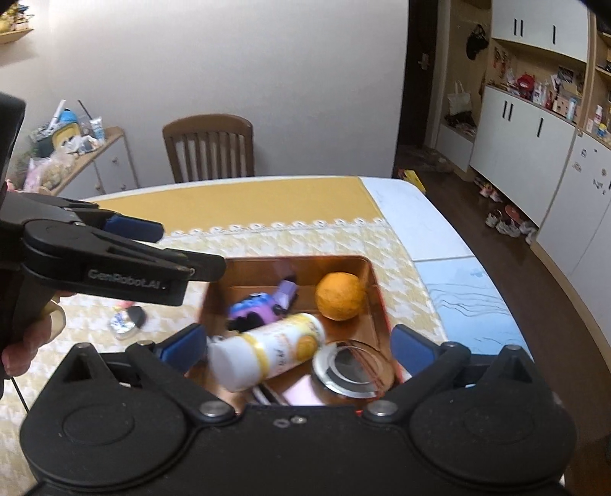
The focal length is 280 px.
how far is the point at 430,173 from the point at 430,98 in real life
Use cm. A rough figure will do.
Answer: 95 centimeters.
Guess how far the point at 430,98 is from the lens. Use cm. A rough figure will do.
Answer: 247 centimeters.
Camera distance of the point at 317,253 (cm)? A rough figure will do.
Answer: 42 centimeters.
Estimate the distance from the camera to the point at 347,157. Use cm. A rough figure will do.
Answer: 130 centimeters.
